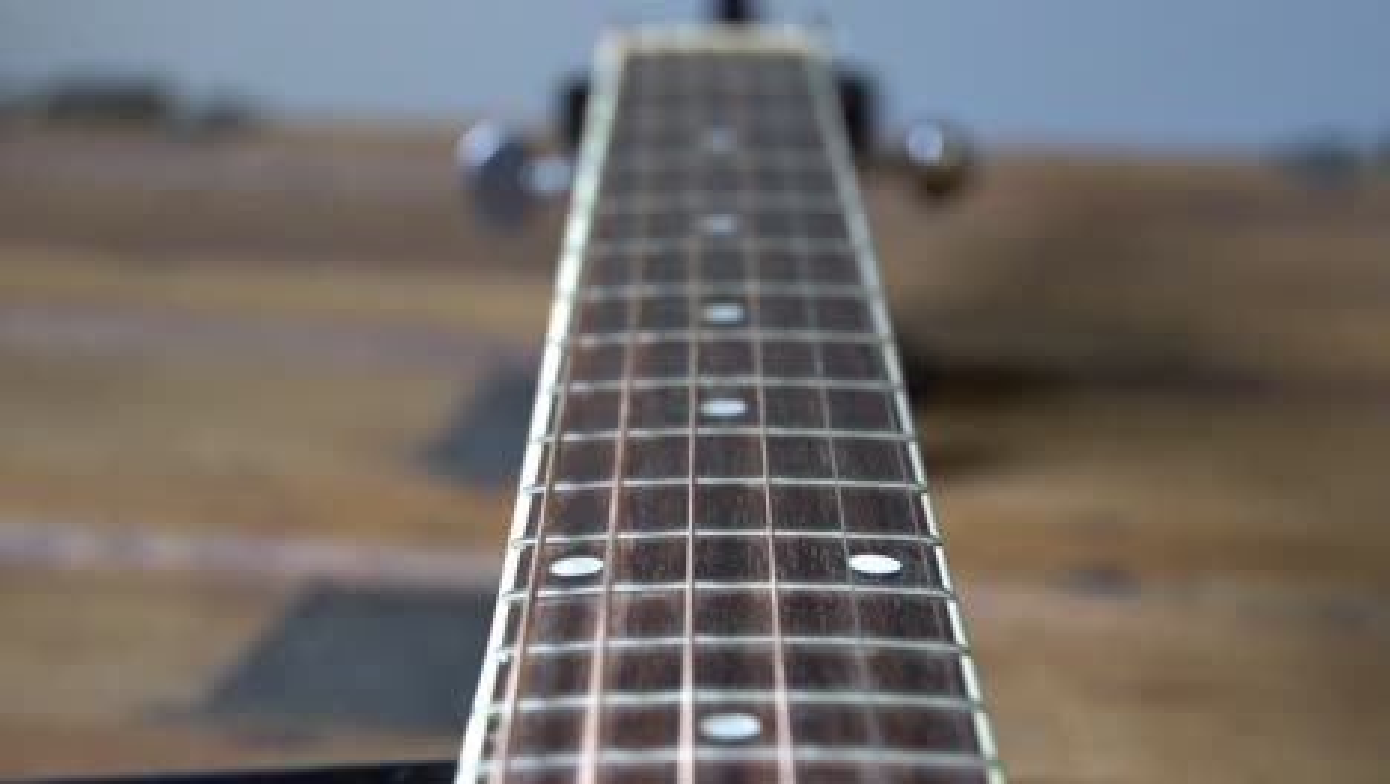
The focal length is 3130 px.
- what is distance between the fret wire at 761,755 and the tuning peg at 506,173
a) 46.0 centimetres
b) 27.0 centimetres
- b
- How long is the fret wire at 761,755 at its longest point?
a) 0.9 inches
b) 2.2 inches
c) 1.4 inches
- b
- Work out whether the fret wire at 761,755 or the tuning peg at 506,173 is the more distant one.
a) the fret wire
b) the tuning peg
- b
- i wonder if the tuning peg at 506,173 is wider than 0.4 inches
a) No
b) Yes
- b
